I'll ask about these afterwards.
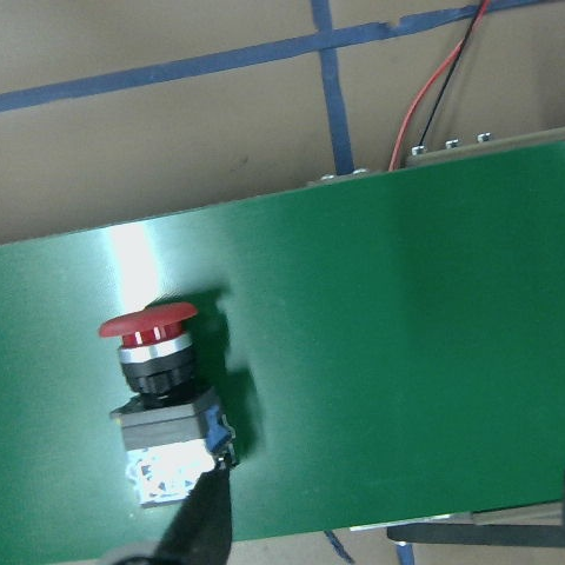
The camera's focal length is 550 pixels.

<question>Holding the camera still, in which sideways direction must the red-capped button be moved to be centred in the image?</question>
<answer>Right</answer>
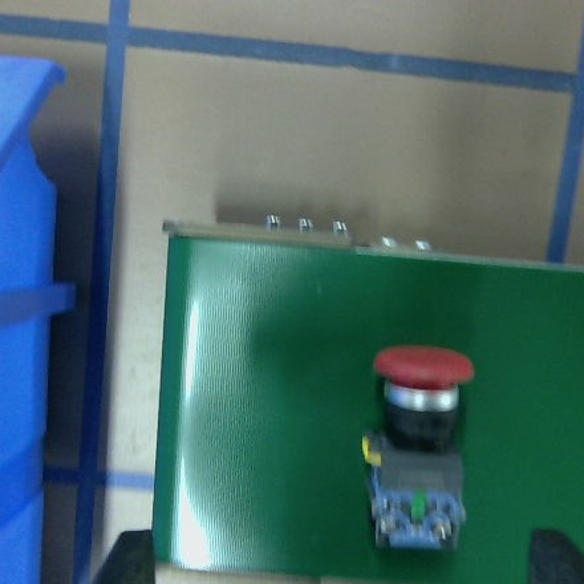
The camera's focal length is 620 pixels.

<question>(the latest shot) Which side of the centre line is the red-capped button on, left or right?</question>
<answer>Right</answer>
